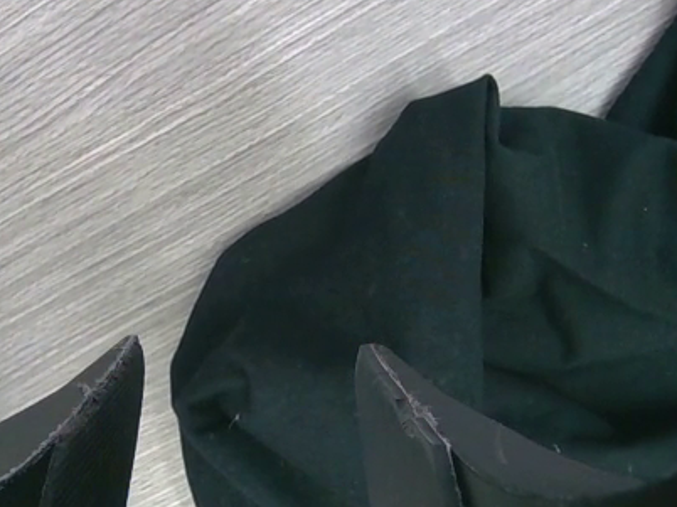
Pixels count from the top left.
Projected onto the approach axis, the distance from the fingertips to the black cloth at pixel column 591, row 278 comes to 62 millimeters.
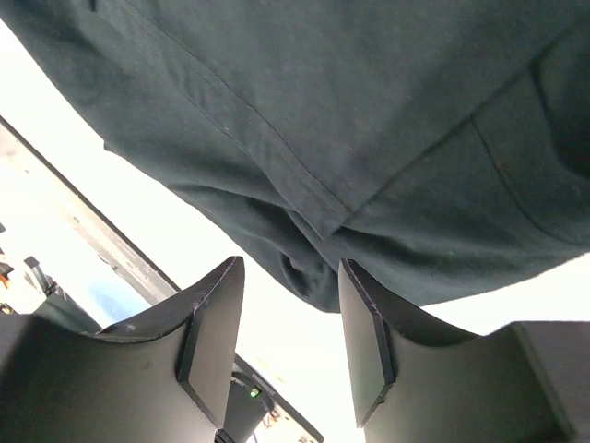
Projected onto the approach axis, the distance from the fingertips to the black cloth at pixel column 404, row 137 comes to 36 millimeters.
